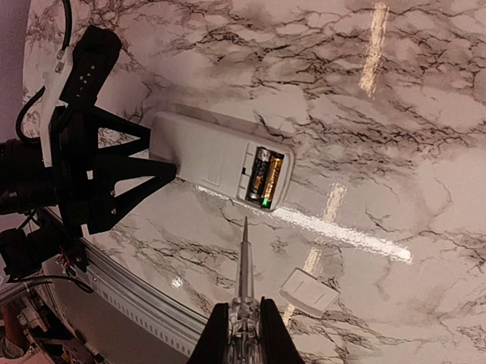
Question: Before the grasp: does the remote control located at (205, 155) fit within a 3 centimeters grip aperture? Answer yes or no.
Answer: No.

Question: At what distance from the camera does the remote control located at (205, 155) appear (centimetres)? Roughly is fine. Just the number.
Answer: 21

